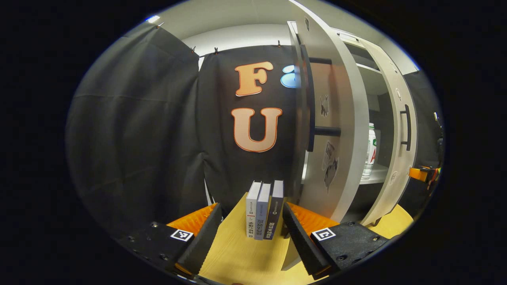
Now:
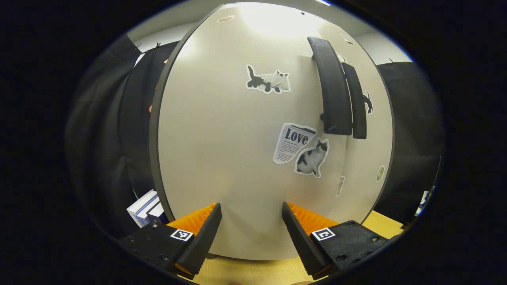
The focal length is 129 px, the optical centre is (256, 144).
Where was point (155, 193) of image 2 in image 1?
[259, 183]
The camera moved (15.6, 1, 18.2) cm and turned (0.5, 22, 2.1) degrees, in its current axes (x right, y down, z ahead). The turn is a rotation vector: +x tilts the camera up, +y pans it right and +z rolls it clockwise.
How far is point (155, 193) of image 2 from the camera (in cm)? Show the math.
In image 1: (259, 183)
Lens distortion: too large to triangulate
Estimated depth ≈ 28.8 cm
